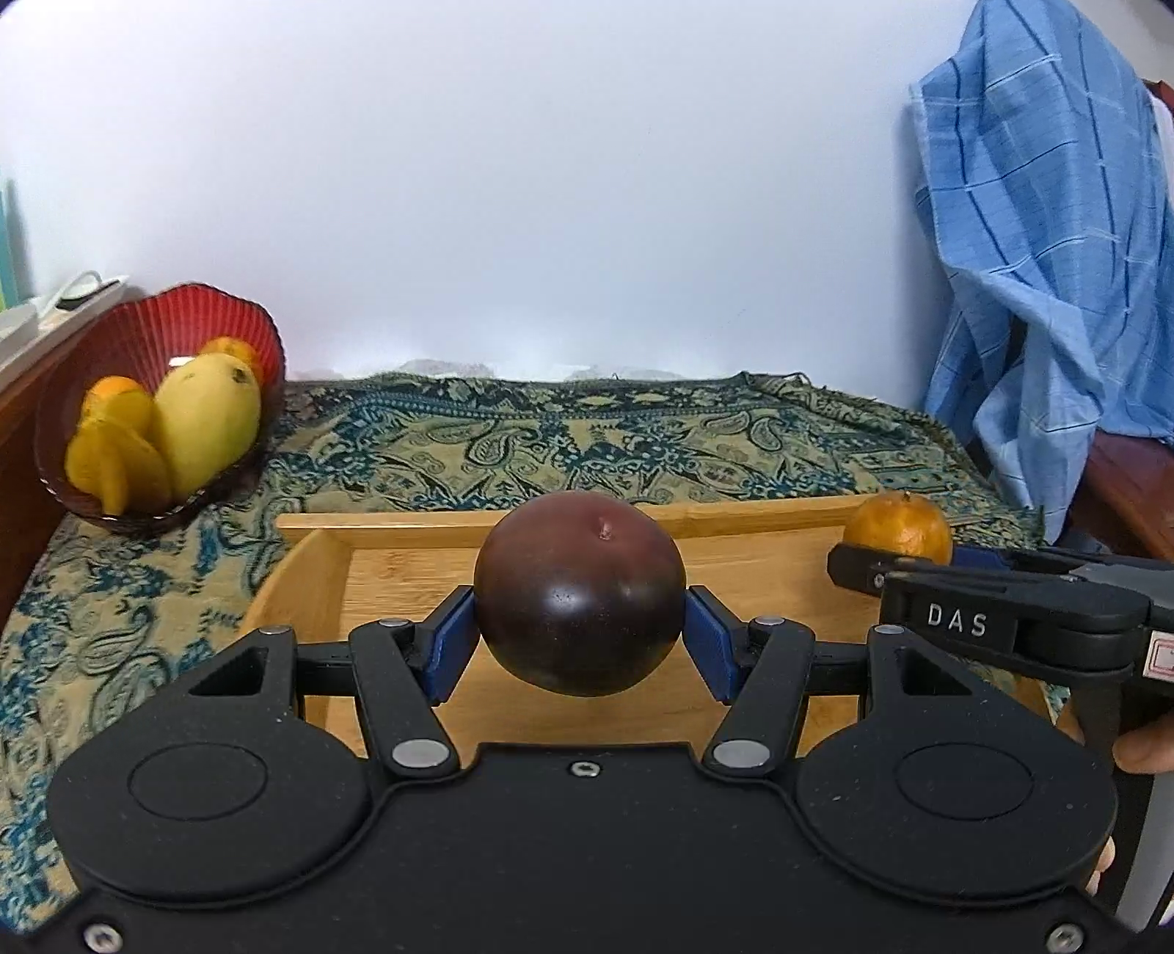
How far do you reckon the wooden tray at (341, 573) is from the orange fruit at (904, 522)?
~266 mm
